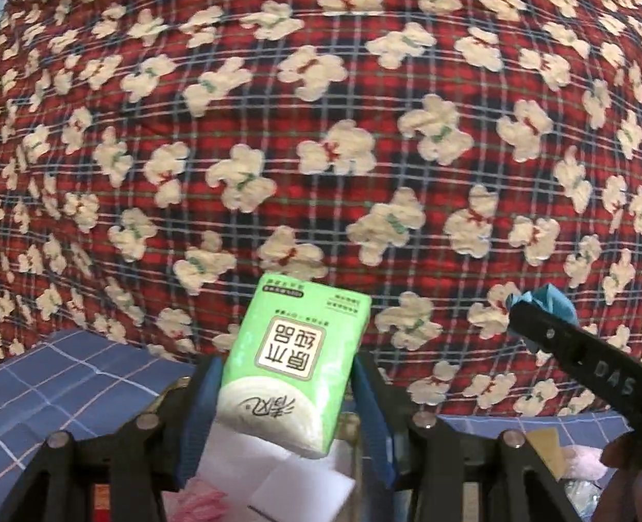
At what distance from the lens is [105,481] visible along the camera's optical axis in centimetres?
5.2

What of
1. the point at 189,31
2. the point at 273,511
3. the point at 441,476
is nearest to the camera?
the point at 441,476

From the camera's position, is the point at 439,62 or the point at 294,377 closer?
the point at 294,377

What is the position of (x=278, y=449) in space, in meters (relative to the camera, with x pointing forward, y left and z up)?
(0.271, 0.038, -0.186)

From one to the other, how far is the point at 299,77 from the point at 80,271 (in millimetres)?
430

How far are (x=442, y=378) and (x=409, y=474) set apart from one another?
13.33 inches

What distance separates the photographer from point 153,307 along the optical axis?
375mm

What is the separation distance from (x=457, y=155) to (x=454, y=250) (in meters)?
0.100

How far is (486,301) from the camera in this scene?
327 millimetres

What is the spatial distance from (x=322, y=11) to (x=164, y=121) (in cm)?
23.4

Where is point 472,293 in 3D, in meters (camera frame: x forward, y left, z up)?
(0.326, -0.172, -0.034)

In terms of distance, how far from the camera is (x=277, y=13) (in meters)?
0.297

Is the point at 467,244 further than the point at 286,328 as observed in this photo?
Yes

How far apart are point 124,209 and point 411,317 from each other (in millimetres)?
372

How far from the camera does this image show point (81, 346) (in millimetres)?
370

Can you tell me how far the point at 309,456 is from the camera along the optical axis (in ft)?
0.324

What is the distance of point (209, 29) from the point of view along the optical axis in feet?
0.997

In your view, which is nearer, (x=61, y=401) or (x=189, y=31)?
(x=61, y=401)

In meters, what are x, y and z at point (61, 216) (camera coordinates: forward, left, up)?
(0.355, 0.390, 0.076)

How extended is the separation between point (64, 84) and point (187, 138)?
11.31 inches

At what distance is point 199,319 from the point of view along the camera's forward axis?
366 millimetres

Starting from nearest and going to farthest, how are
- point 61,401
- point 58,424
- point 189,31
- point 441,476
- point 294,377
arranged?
point 441,476
point 294,377
point 58,424
point 61,401
point 189,31

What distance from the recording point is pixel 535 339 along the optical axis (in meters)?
0.145
